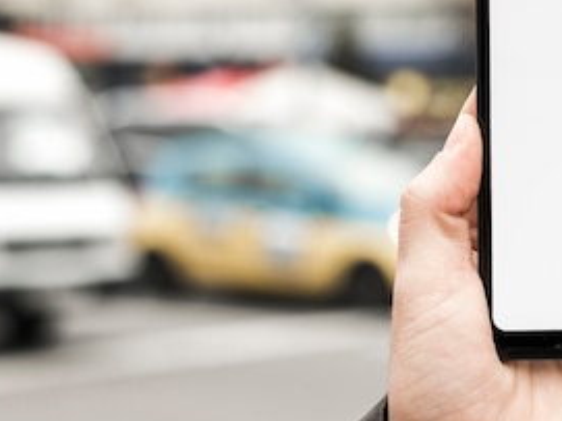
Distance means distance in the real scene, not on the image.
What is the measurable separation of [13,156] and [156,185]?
3623 millimetres

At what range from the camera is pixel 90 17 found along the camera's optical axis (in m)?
66.7

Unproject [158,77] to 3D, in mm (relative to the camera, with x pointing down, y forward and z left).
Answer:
(-4636, 61010, 4271)

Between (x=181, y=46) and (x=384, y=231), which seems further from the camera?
(x=181, y=46)

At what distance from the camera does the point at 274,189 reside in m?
14.9

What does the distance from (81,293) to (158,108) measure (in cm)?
1901

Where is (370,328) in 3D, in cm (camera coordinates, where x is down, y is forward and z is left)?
(92, 1355, -69)

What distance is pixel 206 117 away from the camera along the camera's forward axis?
24.7 meters

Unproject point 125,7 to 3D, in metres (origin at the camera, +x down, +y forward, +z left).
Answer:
(-7.62, 65.50, 5.83)

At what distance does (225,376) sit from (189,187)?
4851 mm

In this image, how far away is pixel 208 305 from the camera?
15212mm

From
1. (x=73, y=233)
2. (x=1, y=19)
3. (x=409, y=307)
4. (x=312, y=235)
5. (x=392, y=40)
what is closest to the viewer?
(x=409, y=307)

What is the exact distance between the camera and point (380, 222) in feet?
47.4

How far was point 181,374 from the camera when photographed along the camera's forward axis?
11088mm

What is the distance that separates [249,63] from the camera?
6041cm

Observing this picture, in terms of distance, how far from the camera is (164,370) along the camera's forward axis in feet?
37.0

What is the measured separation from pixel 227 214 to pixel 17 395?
5425 millimetres

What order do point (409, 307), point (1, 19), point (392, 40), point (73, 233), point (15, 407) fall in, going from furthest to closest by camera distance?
1. point (392, 40)
2. point (1, 19)
3. point (73, 233)
4. point (15, 407)
5. point (409, 307)

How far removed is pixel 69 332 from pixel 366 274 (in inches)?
101

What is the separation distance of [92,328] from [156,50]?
167ft

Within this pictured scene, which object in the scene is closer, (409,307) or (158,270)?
(409,307)

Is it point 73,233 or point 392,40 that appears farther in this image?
point 392,40

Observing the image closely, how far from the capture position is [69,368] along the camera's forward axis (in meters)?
11.4
